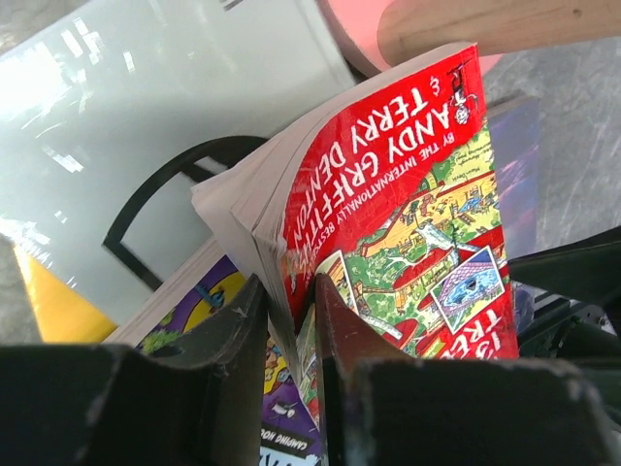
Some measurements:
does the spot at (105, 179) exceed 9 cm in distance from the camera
Yes
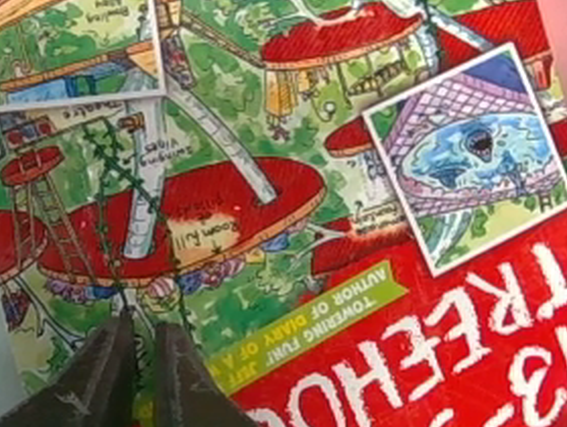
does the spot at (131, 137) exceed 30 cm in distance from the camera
No
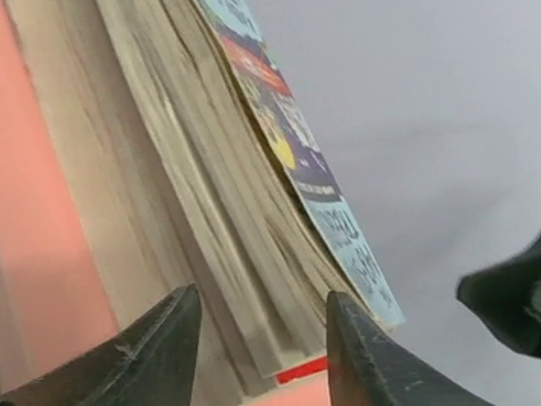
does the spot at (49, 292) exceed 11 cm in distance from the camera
Yes
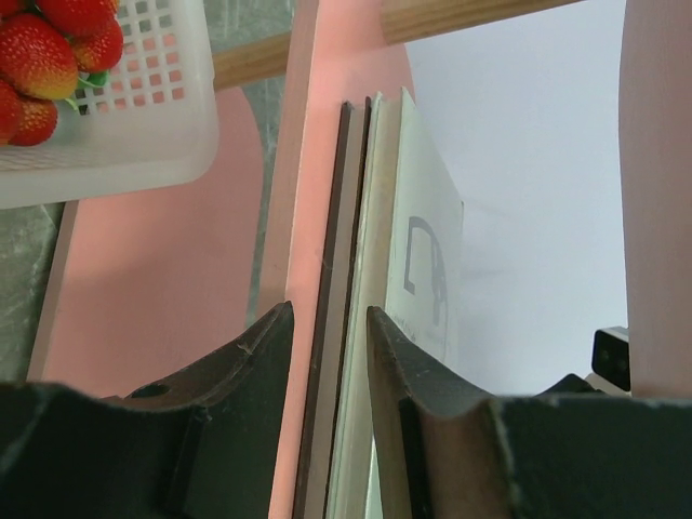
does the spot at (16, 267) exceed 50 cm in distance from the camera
No
